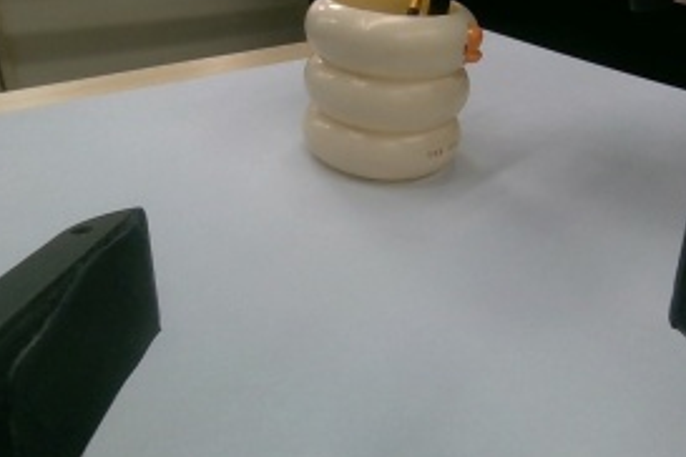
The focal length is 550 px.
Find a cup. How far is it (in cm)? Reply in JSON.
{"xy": [388, 84], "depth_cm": 30.2}
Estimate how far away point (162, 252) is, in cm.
26.0
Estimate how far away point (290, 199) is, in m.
0.309
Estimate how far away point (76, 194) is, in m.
0.296
